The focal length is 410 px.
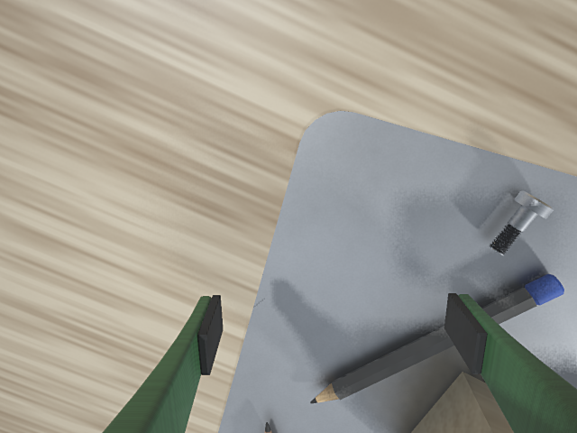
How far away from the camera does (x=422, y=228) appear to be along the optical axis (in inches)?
5.76

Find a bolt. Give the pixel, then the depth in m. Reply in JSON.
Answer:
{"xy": [520, 221], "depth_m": 0.135}

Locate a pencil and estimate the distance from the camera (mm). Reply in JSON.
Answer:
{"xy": [439, 340], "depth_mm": 153}

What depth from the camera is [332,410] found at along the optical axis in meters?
0.18

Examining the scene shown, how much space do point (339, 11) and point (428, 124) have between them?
4.6cm

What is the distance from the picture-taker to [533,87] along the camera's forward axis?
0.13 meters

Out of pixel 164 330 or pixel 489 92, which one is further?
pixel 164 330

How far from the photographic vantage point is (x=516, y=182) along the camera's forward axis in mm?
139

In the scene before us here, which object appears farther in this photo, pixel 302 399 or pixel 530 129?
pixel 302 399

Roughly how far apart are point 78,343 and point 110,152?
86mm

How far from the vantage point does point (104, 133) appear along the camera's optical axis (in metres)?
0.14

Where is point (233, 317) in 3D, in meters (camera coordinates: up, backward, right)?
(-0.041, -0.164, -0.022)

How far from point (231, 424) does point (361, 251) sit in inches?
3.98

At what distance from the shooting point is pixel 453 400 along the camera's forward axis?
0.529 ft

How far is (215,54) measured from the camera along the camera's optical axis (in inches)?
5.18

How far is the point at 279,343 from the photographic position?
0.17 meters

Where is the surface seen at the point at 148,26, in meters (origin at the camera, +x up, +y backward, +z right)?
(0.061, -0.130, -0.045)

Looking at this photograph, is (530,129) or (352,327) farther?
(352,327)

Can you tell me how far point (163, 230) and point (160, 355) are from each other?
0.189 ft
